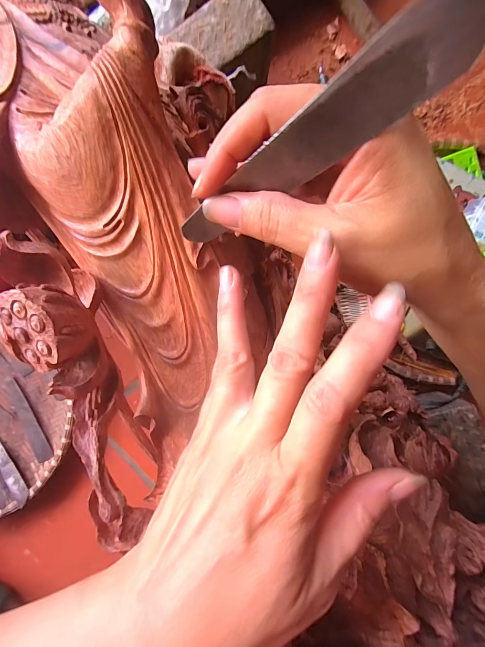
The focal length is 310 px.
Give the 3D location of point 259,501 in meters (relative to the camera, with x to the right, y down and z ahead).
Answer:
(0.006, 0.064, 0.112)

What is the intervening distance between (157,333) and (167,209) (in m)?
0.08

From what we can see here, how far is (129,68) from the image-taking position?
6.04 inches

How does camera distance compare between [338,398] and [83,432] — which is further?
[83,432]

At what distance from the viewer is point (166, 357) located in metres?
0.21

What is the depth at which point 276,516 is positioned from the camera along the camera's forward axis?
0.11 meters

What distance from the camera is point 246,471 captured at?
11.7 cm

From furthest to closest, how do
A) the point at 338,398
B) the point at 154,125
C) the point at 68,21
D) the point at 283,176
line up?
the point at 68,21 → the point at 154,125 → the point at 283,176 → the point at 338,398

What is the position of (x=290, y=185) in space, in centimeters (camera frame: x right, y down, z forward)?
(2.0, -5.7, 13.1)

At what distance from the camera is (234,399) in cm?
14.0

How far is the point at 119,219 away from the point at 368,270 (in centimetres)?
13.3

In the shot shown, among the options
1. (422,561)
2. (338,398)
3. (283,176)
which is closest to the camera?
(338,398)

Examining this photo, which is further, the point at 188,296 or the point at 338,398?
the point at 188,296

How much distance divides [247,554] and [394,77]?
0.16m

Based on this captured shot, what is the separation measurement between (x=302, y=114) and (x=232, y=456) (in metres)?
0.13

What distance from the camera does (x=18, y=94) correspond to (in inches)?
6.57

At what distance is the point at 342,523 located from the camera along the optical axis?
12.4 cm

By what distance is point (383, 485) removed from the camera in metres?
0.13

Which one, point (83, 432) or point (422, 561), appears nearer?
point (83, 432)

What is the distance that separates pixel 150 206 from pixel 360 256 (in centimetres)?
11.7

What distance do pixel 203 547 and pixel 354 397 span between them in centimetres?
7.8

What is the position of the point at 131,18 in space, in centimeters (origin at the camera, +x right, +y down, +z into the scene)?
(-5.3, -14.5, 15.1)

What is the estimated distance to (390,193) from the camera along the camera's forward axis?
0.11 meters
